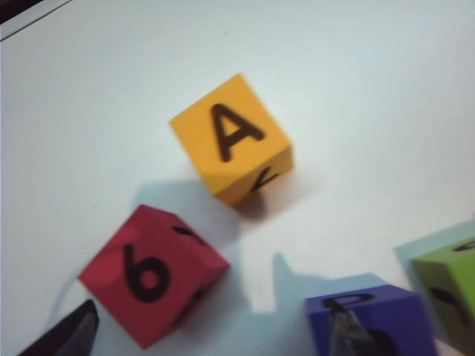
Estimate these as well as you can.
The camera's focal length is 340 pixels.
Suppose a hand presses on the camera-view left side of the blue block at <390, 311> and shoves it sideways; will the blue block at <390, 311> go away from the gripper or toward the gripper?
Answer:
Away from the gripper
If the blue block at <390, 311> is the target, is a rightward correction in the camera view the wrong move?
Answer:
No
